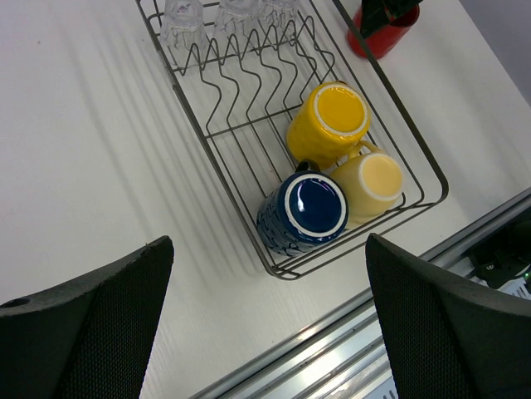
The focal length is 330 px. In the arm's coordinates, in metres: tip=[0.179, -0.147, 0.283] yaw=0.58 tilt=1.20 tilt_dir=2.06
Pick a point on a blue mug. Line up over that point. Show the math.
Blue mug: at (303, 215)
Spot straight below the gripper: (217, 281)
Error right in the picture ≈ 0.077 m
Error up in the picture ≈ 0.061 m
Picture right, in the arm's axes = (cos(yaw), sin(yaw)) = (cos(0.58), sin(0.58)) = (0.836, 0.548)
Picture up, in the arm's axes = (-sin(yaw), cos(yaw)) = (-0.548, 0.836)
Move = error right × picture right + error up × picture up = 0.077 × (0.836, 0.548) + 0.061 × (-0.548, 0.836) = (0.031, 0.093) m
Target = tip + move = (0.179, -0.147) + (0.031, 0.093) = (0.210, -0.054) m
Length of the move = √(0.031² + 0.093²) = 0.098 m
Lined up to begin with (within 0.02 m)? 0.098 ≥ 0.02, so no
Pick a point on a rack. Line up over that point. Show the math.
Rack: at (241, 89)
Spot straight below the gripper: (217, 281)
Error right in the picture ≈ 0.022 m
Error up in the picture ≈ 0.280 m
Picture right, in the arm's axes = (cos(yaw), sin(yaw)) = (cos(0.58), sin(0.58)) = (0.836, 0.548)
Picture up, in the arm's axes = (-sin(yaw), cos(yaw)) = (-0.548, 0.836)
Move = error right × picture right + error up × picture up = 0.022 × (0.836, 0.548) + 0.280 × (-0.548, 0.836) = (-0.135, 0.246) m
Target = tip + move = (0.179, -0.147) + (-0.135, 0.246) = (0.044, 0.099) m
Length of the move = √((-0.135)² + 0.246²) = 0.281 m
Lined up to begin with (within 0.02 m)? 0.281 ≥ 0.02, so no
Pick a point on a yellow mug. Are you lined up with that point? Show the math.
Yellow mug: at (330, 122)
Spot straight below the gripper: (217, 281)
Error right in the picture ≈ 0.114 m
Error up in the picture ≈ 0.175 m
Picture right, in the arm's axes = (cos(yaw), sin(yaw)) = (cos(0.58), sin(0.58)) = (0.836, 0.548)
Picture up, in the arm's axes = (-sin(yaw), cos(yaw)) = (-0.548, 0.836)
Move = error right × picture right + error up × picture up = 0.114 × (0.836, 0.548) + 0.175 × (-0.548, 0.836) = (-0.001, 0.209) m
Target = tip + move = (0.179, -0.147) + (-0.001, 0.209) = (0.178, 0.062) m
Length of the move = √((-0.001)² + 0.209²) = 0.209 m
Lined up (within 0.02 m)? 0.209 ≥ 0.02, so no
